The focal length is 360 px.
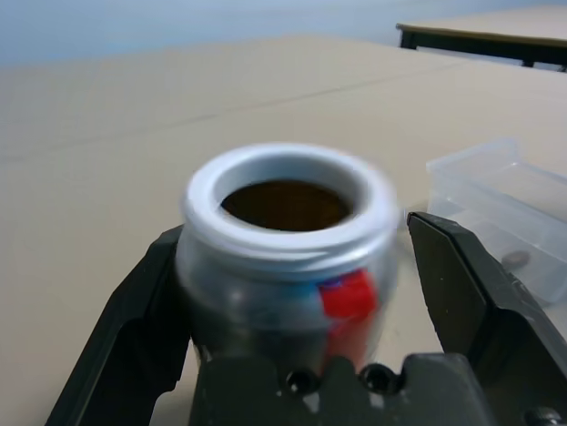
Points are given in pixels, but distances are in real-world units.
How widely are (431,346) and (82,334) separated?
0.175 m

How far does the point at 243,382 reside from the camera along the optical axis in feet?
0.199

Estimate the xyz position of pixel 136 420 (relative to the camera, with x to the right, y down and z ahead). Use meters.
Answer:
(-0.032, 0.045, 0.076)

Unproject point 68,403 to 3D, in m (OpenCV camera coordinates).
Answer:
(-0.038, 0.034, 0.062)

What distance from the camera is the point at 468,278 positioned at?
0.085 m

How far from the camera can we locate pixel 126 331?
0.249ft

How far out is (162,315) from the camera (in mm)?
84

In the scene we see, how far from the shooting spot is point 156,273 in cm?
9.0

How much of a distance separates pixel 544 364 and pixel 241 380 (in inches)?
2.20

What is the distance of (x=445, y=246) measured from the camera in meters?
0.099

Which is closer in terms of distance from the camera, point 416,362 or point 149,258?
point 416,362

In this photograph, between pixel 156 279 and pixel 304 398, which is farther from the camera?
pixel 156 279

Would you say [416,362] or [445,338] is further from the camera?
[445,338]

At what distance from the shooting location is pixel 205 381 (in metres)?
0.061

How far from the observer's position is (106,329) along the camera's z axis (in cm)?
7.5

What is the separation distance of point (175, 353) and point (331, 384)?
46mm

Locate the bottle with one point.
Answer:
(289, 205)
